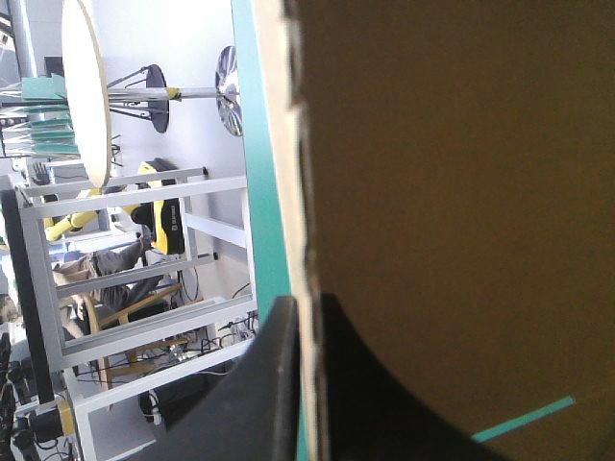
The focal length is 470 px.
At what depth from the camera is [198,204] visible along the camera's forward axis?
318.4cm

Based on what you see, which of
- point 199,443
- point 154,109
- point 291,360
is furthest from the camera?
point 154,109

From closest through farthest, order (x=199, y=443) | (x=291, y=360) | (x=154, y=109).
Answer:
(x=199, y=443) → (x=291, y=360) → (x=154, y=109)

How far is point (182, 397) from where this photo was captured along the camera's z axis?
2.75 metres

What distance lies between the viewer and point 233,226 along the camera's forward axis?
2709mm

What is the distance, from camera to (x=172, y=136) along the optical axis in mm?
3356

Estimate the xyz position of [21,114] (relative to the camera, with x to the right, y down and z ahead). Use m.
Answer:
(-1.784, -0.582, 3.038)

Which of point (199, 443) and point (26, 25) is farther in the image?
point (26, 25)

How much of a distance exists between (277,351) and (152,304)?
13.257 feet

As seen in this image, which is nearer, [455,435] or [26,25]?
[455,435]

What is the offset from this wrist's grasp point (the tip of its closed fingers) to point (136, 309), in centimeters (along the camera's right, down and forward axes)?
(-130.0, 77.3, 360.0)

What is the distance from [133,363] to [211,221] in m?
1.35

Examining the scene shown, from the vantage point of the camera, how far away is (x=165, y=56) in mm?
3049

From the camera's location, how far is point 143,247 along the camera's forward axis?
412.5 centimetres

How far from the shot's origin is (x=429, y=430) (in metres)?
0.06

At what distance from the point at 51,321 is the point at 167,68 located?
1.80 meters

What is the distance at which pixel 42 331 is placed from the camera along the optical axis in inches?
72.12

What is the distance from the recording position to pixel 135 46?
3.56 metres

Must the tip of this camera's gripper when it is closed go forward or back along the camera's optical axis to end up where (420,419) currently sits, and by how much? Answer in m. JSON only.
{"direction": "back", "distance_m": 0.053}

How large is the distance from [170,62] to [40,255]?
1630mm

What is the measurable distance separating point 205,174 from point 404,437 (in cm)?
294.6

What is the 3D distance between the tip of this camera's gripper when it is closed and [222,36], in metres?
2.44

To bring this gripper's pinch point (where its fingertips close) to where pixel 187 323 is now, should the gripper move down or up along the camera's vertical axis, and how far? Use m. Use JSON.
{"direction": "down", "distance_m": 0.515}

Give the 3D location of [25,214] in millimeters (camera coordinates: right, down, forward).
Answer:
(-1018, 29, 1757)

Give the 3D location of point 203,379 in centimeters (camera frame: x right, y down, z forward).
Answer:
(-59.1, 102.0, 280.9)

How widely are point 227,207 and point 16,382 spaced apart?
4.407 feet

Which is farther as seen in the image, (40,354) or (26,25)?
(26,25)
